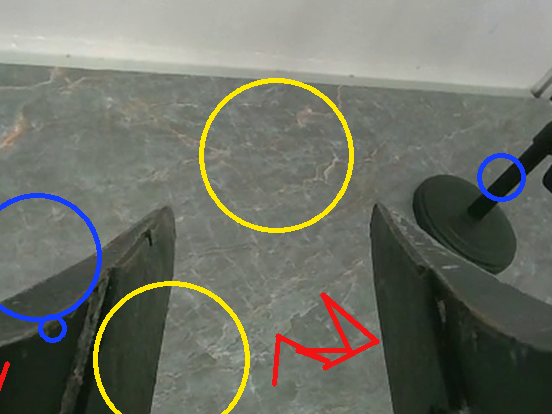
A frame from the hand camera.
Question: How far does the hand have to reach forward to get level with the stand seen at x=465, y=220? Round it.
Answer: The stand seen at x=465, y=220 is 0.21 m ahead.

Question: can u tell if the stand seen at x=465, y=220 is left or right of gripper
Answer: Right, judging by the image.

